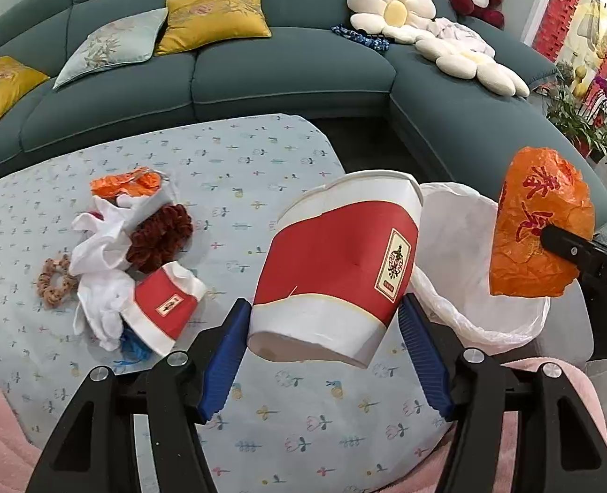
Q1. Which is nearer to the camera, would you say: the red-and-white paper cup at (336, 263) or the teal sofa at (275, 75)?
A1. red-and-white paper cup

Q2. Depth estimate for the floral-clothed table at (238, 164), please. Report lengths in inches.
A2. 16.5

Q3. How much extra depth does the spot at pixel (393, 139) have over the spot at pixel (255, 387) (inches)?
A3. 37.5

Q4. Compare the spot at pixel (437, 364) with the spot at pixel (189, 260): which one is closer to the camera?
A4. spot at pixel (437, 364)

